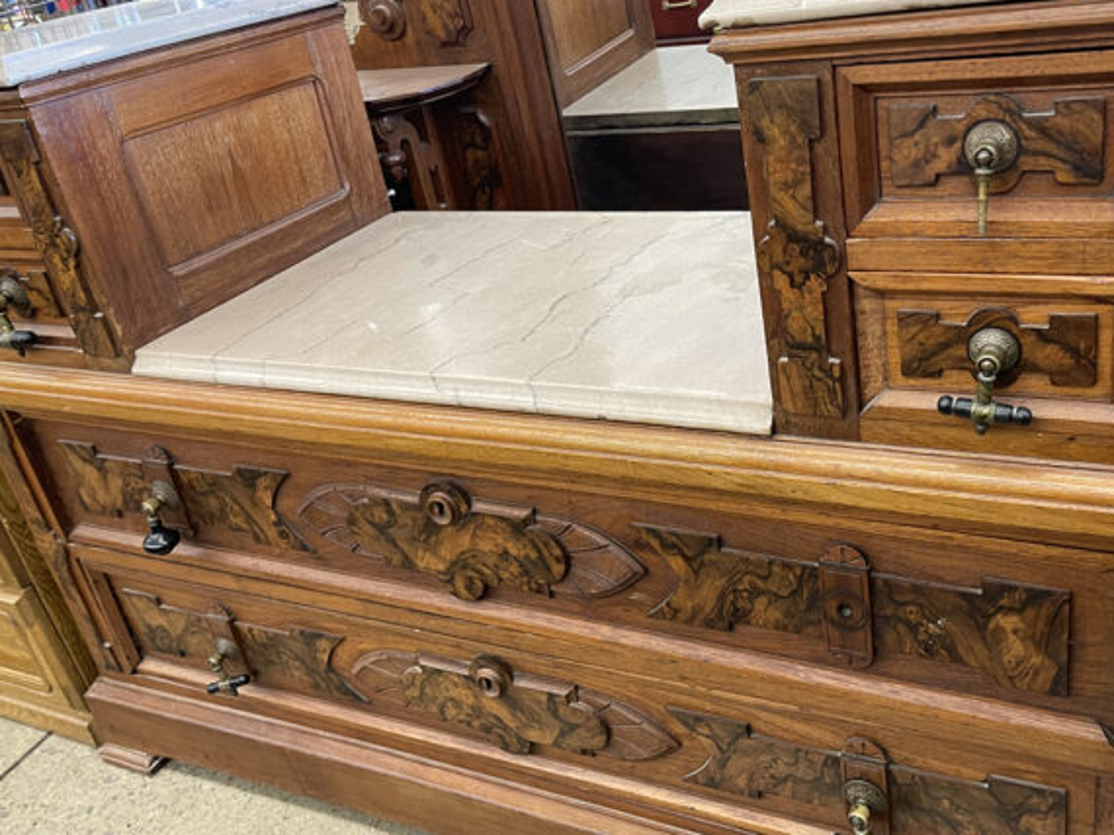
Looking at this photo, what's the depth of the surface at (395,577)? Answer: 1.38 m
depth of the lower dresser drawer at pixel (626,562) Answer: 1.25 m
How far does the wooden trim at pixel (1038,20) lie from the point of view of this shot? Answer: 0.94 m
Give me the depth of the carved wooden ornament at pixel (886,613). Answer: 1.18 m
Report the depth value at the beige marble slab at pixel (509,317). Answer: 1.33 m
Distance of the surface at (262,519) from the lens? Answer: 1.42 m
